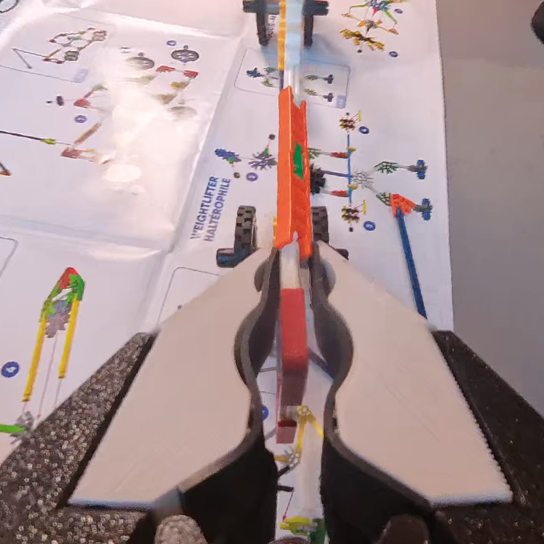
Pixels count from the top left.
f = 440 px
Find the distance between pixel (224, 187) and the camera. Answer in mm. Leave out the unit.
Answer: 247
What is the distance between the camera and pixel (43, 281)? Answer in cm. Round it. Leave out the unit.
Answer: 21
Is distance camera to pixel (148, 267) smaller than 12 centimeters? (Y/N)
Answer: N
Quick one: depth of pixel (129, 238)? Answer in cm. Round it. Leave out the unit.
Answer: 23
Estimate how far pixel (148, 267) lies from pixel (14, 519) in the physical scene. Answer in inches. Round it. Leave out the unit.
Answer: 6
